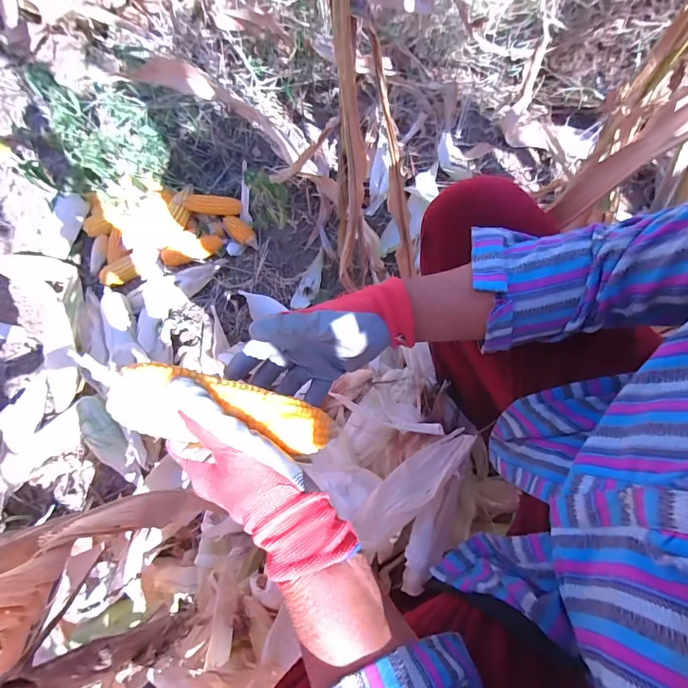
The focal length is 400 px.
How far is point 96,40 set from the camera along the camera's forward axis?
3.827 feet

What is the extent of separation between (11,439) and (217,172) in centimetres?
75.2

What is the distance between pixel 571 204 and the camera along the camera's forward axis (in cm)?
41.1

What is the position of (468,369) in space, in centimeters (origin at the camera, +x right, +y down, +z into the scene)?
(17.4, 3.5, 55.3)

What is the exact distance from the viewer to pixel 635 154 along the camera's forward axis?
13.81 inches

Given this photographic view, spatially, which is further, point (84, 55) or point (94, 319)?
point (84, 55)

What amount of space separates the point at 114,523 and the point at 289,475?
17.8cm

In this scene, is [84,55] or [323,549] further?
[84,55]

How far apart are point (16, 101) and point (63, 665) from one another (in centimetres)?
148.8

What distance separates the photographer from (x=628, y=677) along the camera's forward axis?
19.9cm

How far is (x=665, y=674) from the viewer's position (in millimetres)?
188

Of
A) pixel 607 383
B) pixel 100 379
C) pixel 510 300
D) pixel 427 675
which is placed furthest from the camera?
pixel 607 383

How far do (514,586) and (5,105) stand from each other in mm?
1694

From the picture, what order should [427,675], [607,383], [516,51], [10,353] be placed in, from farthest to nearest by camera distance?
[516,51]
[10,353]
[607,383]
[427,675]

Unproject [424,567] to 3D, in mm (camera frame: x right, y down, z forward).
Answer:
(91, 254, 448)

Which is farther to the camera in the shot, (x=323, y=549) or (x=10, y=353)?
(x=10, y=353)

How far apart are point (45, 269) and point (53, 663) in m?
0.942

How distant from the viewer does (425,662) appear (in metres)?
0.234

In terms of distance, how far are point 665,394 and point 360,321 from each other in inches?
8.82

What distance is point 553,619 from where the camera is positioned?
0.296 m

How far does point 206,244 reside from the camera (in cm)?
94.2

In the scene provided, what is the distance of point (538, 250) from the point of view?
355mm

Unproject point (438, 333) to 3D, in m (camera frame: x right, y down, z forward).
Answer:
(0.090, -0.010, 0.379)
